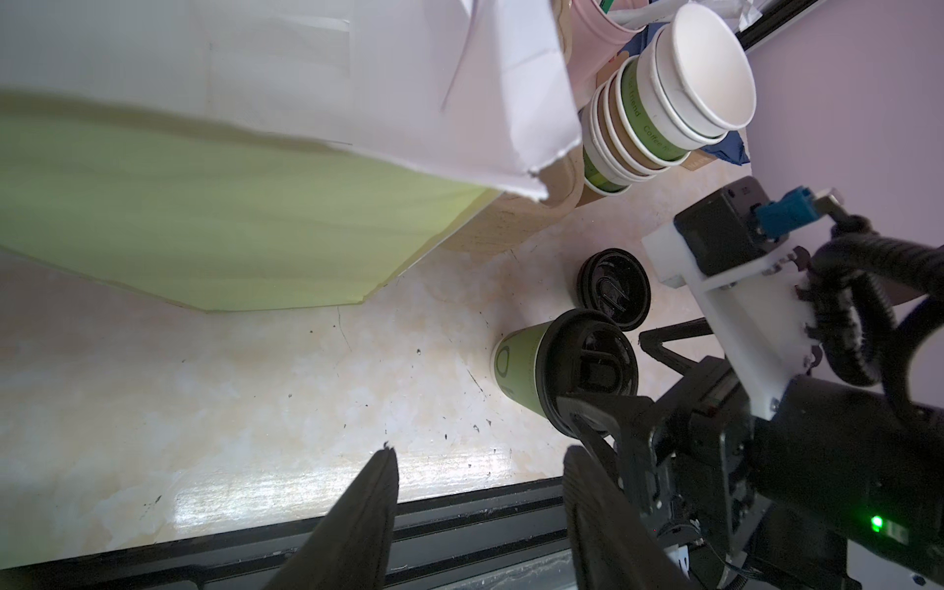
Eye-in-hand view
### Give me the side offset to the black lid at (614, 291), measured from the fingertips.
Right 16.7 centimeters

### Tell me the distance from the viewpoint to the black lid at (614, 291).
39.6 centimeters

